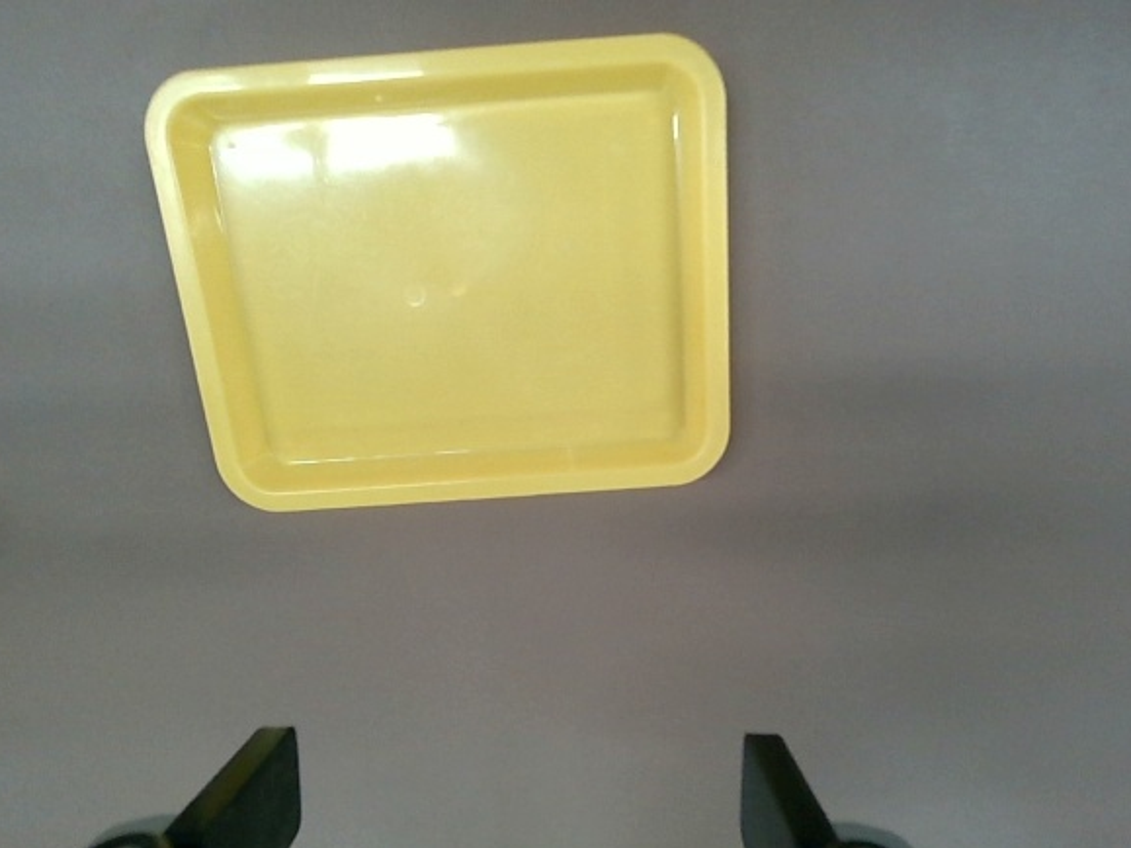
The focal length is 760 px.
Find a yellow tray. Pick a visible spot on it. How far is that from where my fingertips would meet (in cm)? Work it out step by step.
Where the fingertips would meet: pixel (527, 747), depth ≈ 16.4 cm
Yellow tray: pixel (458, 274), depth ≈ 48.3 cm
Ahead = object depth − fingertip depth = 48.3 − 16.4 = 31.9 cm
Right of the fingertips ≈ -6.5 cm
Down from the fingertips ≈ -18.6 cm
Total distance = √(ahead² + right² + down²) = √(31.9² + (-6.5)² + (-18.6)²) = 37.5 cm
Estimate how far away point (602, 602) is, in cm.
55.0
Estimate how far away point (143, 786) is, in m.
0.599
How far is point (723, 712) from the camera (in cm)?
57.7
